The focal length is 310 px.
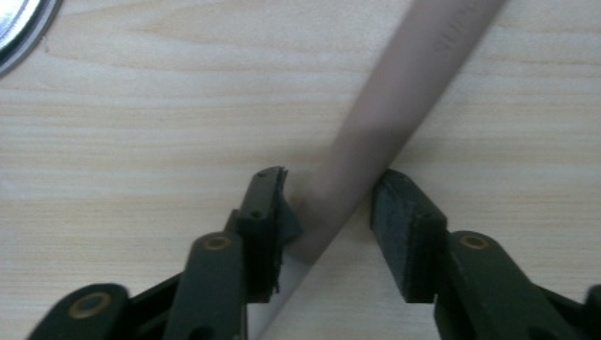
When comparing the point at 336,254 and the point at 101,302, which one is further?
the point at 336,254

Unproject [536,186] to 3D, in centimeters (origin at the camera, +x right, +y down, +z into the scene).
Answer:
(8.0, 0.6, 10.3)

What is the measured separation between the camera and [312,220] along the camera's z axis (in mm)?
92

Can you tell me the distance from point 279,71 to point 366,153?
48mm

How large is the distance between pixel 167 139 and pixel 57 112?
2.07 inches

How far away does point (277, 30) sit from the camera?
10.9cm

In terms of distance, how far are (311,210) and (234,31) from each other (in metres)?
0.071

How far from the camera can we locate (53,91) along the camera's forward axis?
0.129 m

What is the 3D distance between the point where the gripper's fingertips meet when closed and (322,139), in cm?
1.8

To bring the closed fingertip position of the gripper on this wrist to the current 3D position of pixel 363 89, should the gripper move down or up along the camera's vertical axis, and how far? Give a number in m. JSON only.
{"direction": "up", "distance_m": 0.032}

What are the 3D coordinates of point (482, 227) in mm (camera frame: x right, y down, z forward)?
(64, 20, 108)

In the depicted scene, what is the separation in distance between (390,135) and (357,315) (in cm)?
8.2

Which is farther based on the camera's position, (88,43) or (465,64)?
(88,43)

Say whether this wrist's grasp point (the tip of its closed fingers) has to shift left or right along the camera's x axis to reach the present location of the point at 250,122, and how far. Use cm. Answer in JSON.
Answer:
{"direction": "left", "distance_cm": 2.8}

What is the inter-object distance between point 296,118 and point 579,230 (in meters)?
0.104

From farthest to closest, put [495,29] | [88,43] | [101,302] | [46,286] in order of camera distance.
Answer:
1. [46,286]
2. [88,43]
3. [495,29]
4. [101,302]

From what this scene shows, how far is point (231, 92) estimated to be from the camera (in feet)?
0.381

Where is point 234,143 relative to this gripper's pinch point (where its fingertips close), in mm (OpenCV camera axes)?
(-34, -17, 7)

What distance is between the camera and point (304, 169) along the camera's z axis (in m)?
0.117

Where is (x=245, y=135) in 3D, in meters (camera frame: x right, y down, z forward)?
(-0.021, -0.013, 0.118)

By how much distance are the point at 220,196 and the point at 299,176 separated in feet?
0.113

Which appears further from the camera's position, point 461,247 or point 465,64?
point 465,64

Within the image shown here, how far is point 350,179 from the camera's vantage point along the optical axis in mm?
87

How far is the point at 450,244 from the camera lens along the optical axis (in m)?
0.067

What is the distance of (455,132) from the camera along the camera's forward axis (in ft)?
0.344

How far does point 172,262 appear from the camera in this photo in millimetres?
135

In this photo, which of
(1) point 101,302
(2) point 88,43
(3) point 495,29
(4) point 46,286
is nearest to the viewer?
(1) point 101,302
